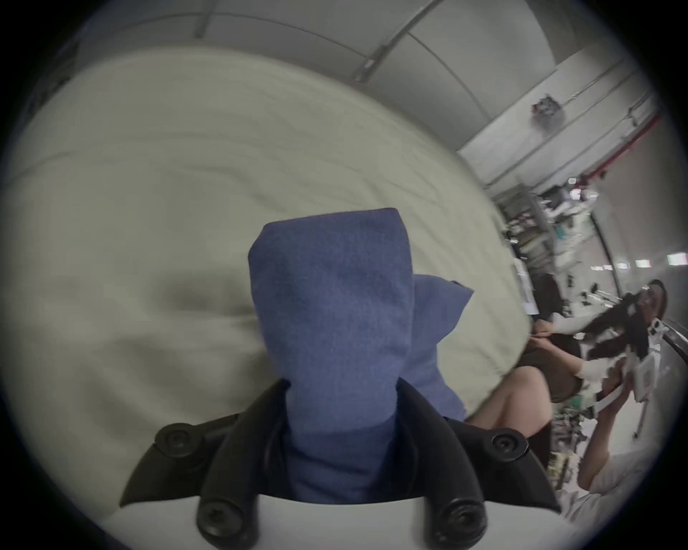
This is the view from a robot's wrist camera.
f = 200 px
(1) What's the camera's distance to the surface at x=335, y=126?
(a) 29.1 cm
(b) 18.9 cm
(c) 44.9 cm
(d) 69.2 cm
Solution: a
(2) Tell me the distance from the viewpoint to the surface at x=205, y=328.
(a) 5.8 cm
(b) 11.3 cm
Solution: b
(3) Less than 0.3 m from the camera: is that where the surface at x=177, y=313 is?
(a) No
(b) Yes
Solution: b
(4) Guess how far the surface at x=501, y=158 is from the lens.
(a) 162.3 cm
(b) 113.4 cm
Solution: a
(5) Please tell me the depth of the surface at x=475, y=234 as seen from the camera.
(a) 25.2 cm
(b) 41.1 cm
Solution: b
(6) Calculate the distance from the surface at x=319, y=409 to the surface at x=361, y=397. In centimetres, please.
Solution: 1.5 cm
